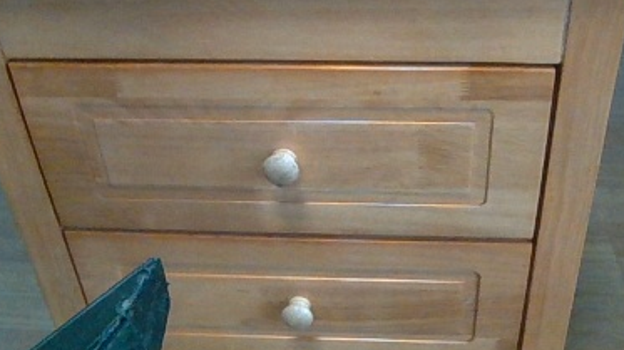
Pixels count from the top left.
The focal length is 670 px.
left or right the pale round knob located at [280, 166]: left
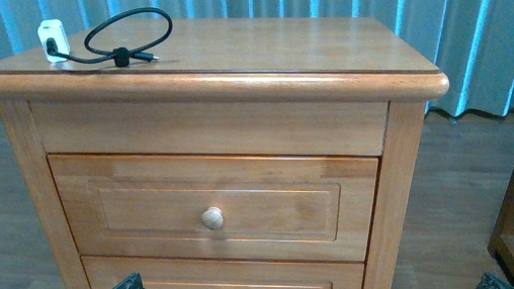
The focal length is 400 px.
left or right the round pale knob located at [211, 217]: left
